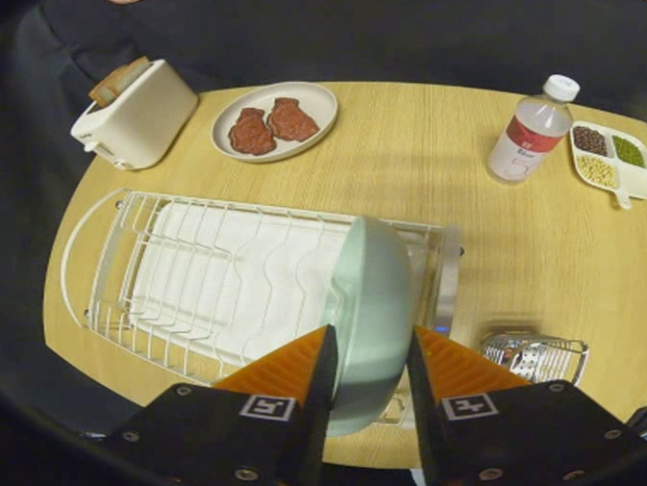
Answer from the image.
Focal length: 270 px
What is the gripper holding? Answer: It is holding a pale green bowl between its fingers.
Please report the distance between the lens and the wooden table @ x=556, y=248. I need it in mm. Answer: 244
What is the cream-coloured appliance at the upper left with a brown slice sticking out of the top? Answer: A toaster
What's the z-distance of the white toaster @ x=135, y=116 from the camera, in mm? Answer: 308
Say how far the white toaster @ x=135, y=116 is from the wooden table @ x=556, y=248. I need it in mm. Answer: 616
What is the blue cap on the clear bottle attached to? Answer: The bottle's cap is white, not blue.
